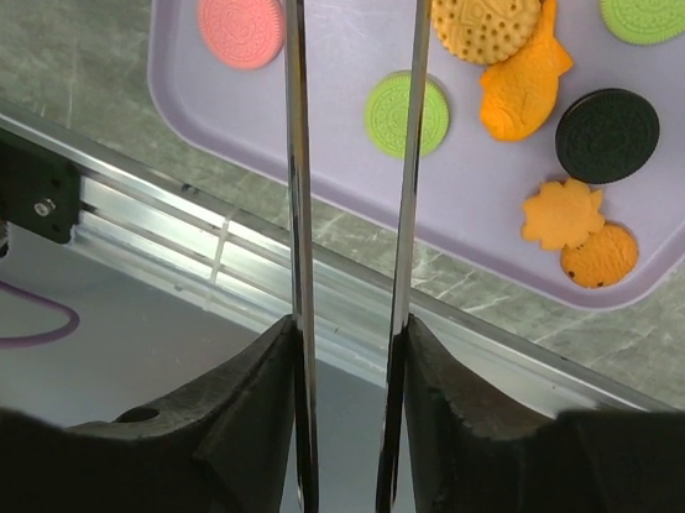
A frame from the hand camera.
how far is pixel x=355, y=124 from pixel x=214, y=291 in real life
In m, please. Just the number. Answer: 0.173
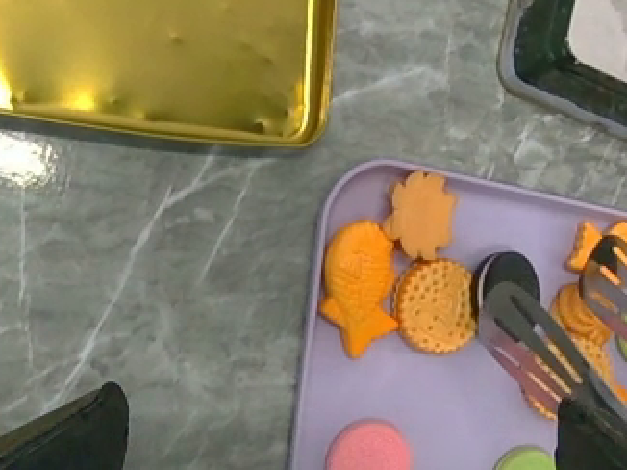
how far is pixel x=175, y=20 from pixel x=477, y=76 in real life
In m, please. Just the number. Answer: 0.156
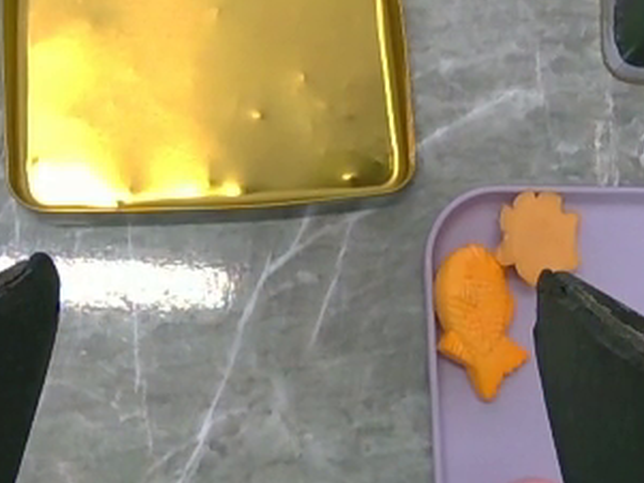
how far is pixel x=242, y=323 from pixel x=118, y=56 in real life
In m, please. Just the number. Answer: 0.132
